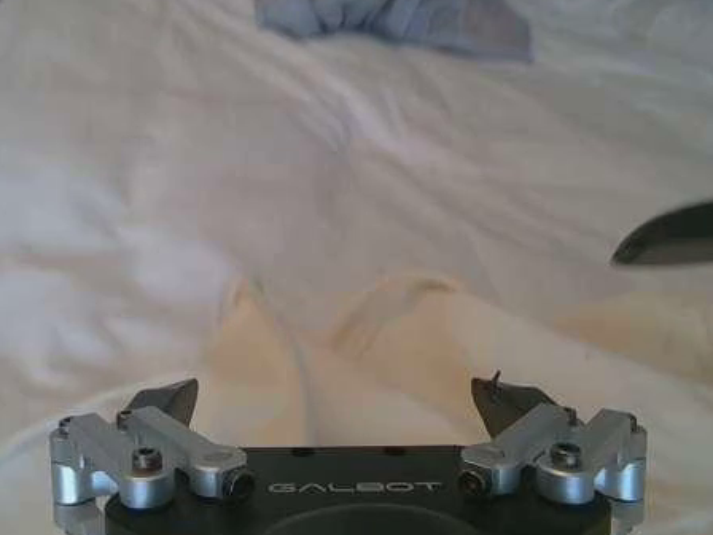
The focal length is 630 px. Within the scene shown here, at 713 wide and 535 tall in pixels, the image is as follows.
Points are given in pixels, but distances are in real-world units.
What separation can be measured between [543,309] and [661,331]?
0.073 m

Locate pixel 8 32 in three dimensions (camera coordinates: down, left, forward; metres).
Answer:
(-0.226, 0.335, 0.570)

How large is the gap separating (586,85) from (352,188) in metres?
0.512

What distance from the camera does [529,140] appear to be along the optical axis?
1.951 feet

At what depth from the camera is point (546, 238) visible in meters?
0.466

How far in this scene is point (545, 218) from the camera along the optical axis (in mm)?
488

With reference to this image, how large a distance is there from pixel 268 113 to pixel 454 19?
0.419 m

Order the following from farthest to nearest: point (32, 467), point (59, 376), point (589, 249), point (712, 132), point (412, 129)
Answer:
point (712, 132) → point (412, 129) → point (589, 249) → point (59, 376) → point (32, 467)

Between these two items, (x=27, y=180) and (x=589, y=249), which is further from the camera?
(x=589, y=249)

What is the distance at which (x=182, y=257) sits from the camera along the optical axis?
35.1 cm

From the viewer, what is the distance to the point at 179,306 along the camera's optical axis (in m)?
0.321

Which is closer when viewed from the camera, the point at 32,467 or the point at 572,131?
the point at 32,467

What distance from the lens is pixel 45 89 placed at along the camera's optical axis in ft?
1.550

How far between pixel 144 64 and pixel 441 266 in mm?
356

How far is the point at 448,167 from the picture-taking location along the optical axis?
53.0 cm

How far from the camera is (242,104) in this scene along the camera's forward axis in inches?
20.90

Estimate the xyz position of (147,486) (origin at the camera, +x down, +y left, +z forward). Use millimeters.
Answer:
(40, 39, 114)

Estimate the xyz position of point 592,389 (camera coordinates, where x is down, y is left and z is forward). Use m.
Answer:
(0.053, -0.103, 0.287)

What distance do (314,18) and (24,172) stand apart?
0.455 meters

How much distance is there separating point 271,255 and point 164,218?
0.234 feet

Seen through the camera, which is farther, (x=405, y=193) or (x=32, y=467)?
(x=405, y=193)

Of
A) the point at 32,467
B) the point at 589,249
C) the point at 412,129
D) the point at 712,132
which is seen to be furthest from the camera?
the point at 712,132

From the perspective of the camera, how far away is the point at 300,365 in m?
0.266
